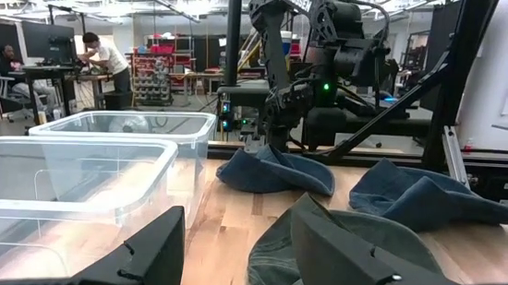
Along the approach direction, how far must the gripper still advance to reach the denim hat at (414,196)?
~9.4 inches.
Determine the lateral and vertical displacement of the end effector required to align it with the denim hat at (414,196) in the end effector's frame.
Right: 9.3 inches, then down: 4.1 inches.
